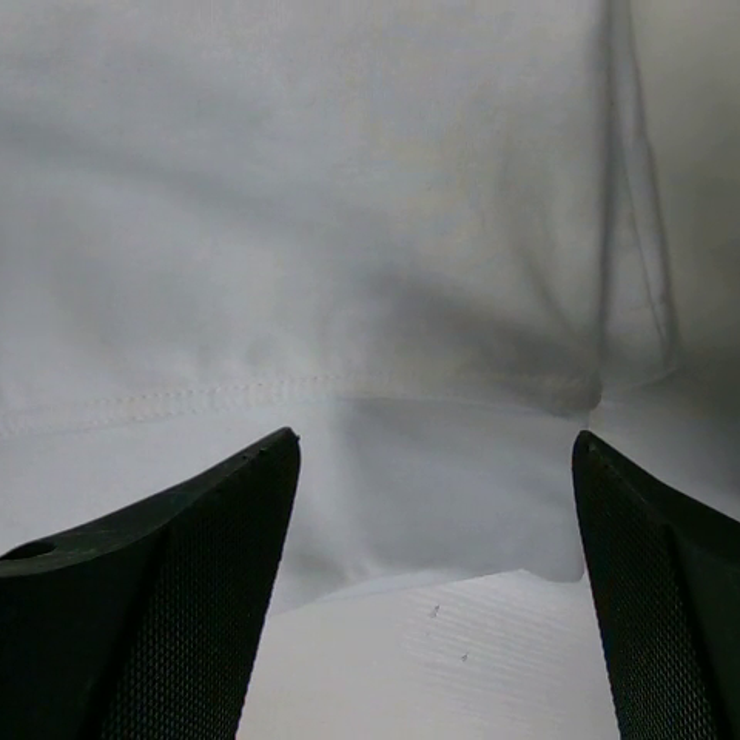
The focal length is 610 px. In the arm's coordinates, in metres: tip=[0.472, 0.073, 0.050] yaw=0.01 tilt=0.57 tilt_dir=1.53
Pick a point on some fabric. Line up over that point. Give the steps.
Fabric: pixel (359, 224)
Where the gripper would land: (435, 396)
Error right in the image ≈ -0.019 m
Error up in the image ≈ 0.050 m
Image right, in the arm's axes = (cos(yaw), sin(yaw)) = (cos(0.01), sin(0.01)) = (1.000, 0.010)
Image up, in the arm's axes = (-sin(yaw), cos(yaw)) = (-0.010, 1.000)
Move = error right × image right + error up × image up = -0.019 × (1.000, 0.010) + 0.050 × (-0.010, 1.000) = (-0.019, 0.050) m
New position = tip + move = (0.472, 0.073) + (-0.019, 0.050) = (0.453, 0.123) m
Length of the move = √((-0.019)² + 0.050²) = 0.053 m
Lined up to begin with (within 0.02 m)? 0.053 ≥ 0.02, so no
